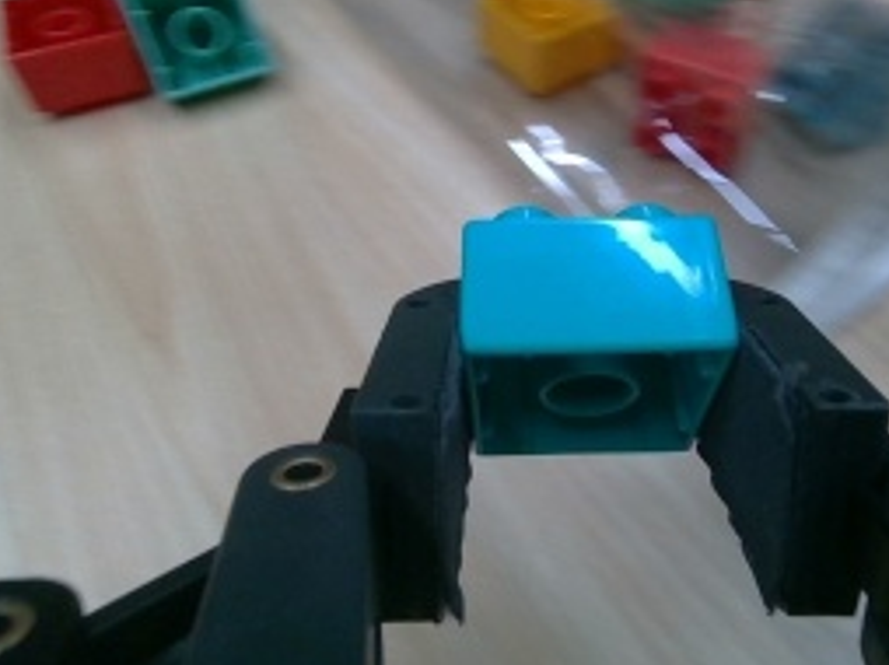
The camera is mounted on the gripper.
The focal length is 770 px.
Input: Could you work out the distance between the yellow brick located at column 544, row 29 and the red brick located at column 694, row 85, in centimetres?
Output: Approx. 5.3 cm
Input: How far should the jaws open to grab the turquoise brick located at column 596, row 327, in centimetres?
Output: Approx. 2.8 cm
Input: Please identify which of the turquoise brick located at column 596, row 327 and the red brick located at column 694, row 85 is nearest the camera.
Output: The turquoise brick
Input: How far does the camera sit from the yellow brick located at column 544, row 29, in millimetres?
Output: Approx. 224 mm
